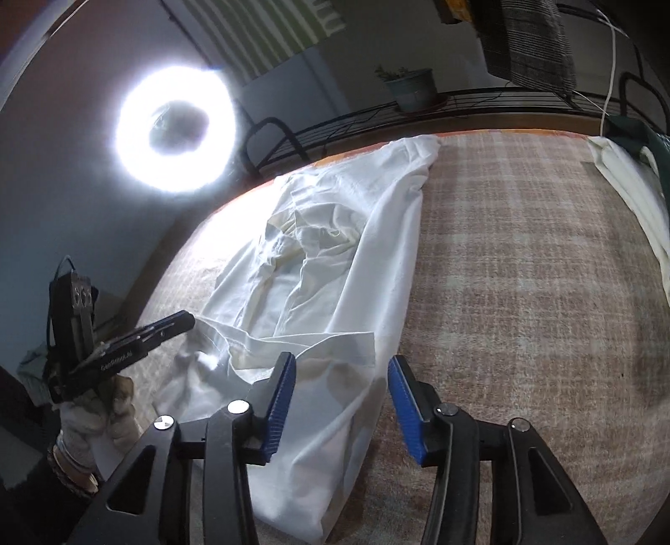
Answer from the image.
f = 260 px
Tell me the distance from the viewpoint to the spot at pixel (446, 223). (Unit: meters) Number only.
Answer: 0.197
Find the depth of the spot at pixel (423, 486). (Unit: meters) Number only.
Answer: 0.101
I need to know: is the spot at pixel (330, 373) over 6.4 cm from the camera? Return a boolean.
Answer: True
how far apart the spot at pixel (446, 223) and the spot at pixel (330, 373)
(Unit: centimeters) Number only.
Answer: 14.9
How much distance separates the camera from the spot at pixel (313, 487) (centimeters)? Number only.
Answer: 11.7
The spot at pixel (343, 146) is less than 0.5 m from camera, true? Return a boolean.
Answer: False
